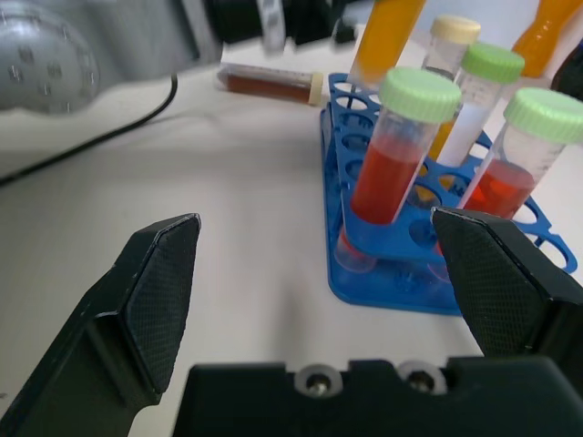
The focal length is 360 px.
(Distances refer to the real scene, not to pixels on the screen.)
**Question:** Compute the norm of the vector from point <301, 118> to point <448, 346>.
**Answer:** The distance is about 0.249m.

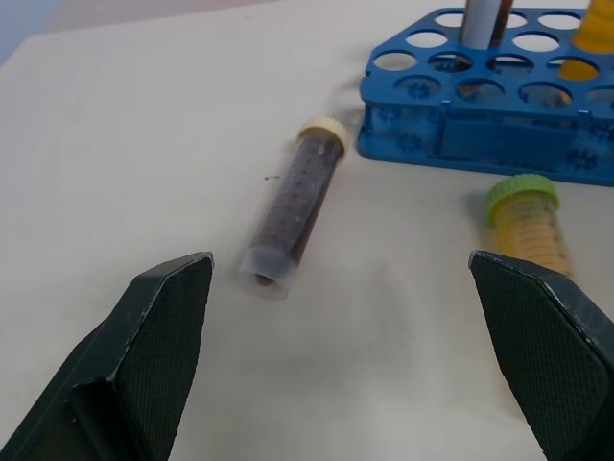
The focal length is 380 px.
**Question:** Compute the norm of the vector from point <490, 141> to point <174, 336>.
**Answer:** The distance is about 0.214m.

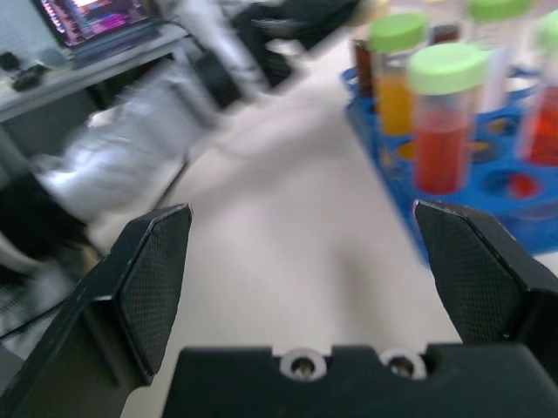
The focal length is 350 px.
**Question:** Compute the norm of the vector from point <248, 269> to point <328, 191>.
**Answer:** The distance is about 0.095m.

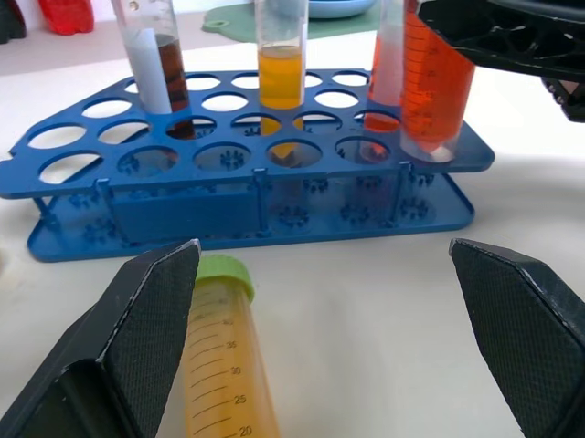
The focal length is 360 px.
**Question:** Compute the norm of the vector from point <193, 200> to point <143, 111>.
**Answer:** The distance is about 0.081m.

